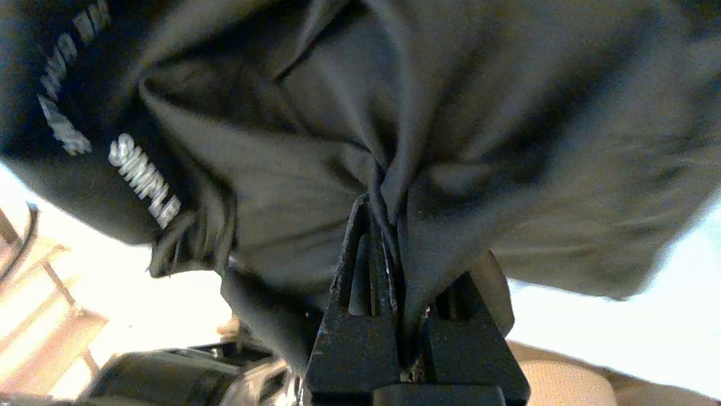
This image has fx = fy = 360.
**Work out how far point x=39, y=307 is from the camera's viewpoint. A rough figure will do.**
1.34 meters from the camera.

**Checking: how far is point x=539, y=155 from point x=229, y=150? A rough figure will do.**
I get 0.12 meters.

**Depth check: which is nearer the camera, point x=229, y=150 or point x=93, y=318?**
Point x=229, y=150 is nearer.

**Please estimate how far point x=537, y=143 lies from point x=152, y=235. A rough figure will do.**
~0.15 meters

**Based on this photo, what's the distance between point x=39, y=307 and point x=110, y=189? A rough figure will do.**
I get 1.68 meters.

